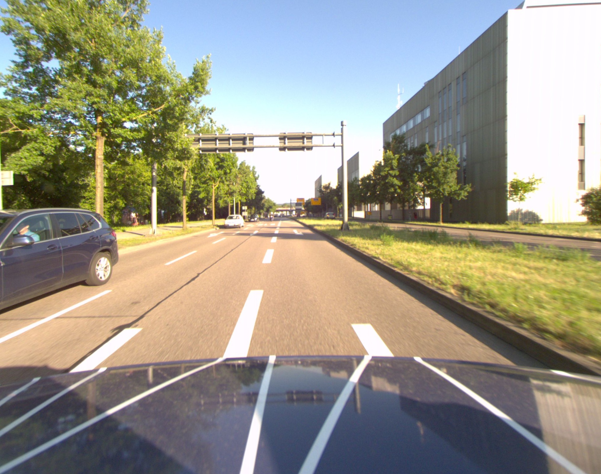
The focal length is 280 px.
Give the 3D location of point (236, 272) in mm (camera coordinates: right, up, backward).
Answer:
(-1855, -970, -7864)

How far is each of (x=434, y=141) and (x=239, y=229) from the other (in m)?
37.3

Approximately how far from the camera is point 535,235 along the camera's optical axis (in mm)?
20651

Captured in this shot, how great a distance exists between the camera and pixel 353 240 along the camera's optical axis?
13831 millimetres

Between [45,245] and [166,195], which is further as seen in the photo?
[166,195]

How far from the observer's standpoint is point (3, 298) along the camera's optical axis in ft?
12.4

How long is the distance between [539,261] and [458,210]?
123 feet

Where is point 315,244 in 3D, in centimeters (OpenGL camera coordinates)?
(60, -34, -1459)

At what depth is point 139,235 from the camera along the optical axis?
19.3 metres

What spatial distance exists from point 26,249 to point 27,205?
17.7m

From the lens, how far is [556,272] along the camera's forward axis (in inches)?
284

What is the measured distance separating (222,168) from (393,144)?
24.7 m

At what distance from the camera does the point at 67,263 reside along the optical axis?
4.99 meters

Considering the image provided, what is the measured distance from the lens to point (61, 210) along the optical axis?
68.8 feet

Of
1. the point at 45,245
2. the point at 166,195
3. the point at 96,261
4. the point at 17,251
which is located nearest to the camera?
the point at 17,251

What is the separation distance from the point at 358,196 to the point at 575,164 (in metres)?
35.1

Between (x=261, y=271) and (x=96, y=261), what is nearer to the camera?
(x=96, y=261)

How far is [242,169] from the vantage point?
134 feet

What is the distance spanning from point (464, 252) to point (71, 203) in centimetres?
2548

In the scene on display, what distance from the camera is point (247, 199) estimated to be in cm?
6155

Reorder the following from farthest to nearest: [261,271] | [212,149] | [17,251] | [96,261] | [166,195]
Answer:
[166,195]
[212,149]
[261,271]
[96,261]
[17,251]

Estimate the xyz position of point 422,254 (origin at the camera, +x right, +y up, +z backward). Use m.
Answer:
(3.92, -0.52, -9.90)

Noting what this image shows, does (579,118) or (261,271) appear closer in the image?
(261,271)
